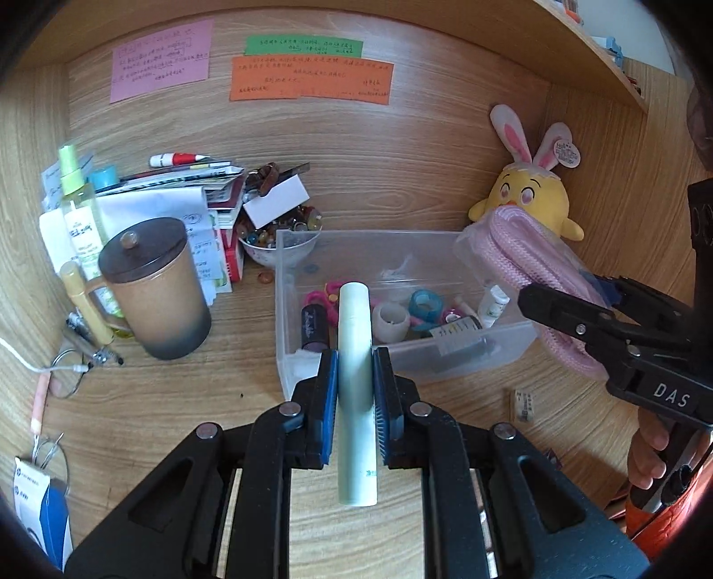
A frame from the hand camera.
### distance from camera to point (481, 189)?
44 centimeters

### If I'm looking through this camera, how far away is point (162, 447)?
15 centimeters

### From the camera's point of view, which is nearer: point (445, 148) or point (212, 391)?
Point (212, 391)

### How much is the distance from point (445, 148) to point (232, 196)?
32 centimeters

